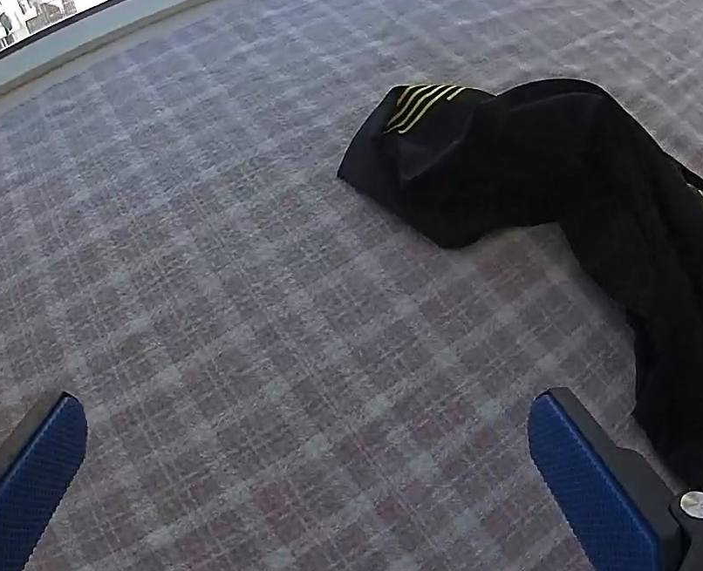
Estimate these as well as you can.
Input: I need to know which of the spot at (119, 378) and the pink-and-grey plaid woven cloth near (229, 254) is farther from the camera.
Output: The pink-and-grey plaid woven cloth near (229, 254)
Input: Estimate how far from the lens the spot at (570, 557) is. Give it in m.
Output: 0.241 m
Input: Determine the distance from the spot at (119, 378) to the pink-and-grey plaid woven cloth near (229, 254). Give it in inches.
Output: 4.1 in
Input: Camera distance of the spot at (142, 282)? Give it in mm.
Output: 318 mm
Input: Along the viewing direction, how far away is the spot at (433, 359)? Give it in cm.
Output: 29.8 cm
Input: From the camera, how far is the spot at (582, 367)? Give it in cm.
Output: 29.6 cm
